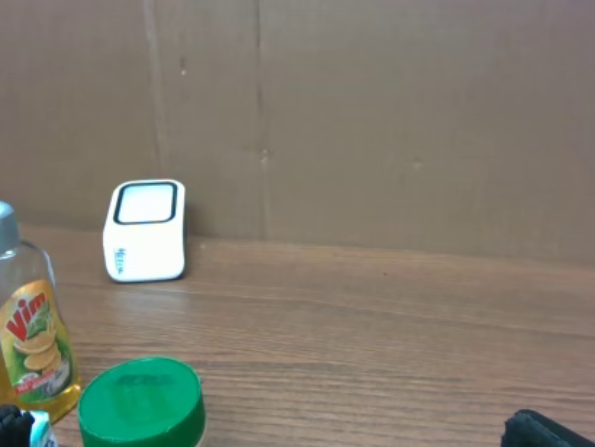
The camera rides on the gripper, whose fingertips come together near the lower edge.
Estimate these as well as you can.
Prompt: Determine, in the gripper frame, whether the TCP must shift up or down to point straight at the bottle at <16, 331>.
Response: down

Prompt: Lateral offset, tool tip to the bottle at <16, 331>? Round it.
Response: left by 7 inches

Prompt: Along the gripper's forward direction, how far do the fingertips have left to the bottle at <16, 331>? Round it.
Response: approx. 7 inches

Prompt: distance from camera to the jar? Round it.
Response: approx. 10 inches

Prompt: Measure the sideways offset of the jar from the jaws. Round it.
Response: left by 3 inches

